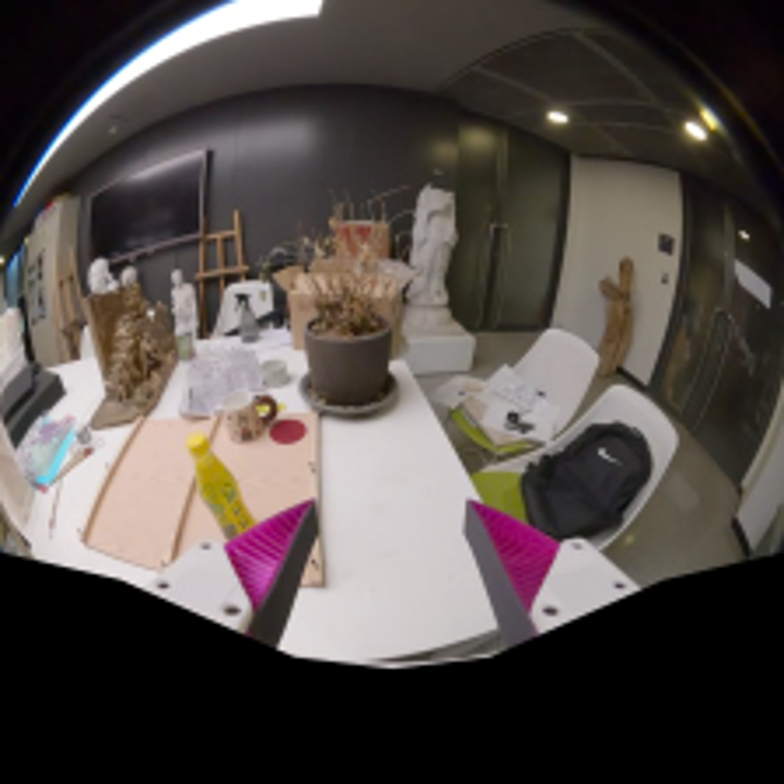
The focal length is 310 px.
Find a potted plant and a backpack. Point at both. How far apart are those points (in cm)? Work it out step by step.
Potted plant: pixel (348, 348), depth ≈ 68.7 cm
Backpack: pixel (586, 488), depth ≈ 75.6 cm
Gap in the image plane ≈ 79.0 cm
Depth gap = 75.6 − 68.7 = 6.9 cm
Distance = √(gap in the image plane² + depth gap²) = √(79.0² + 6.9²) = 79.3 cm
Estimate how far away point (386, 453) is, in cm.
67.1
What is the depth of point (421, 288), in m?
2.473
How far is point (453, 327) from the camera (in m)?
2.597
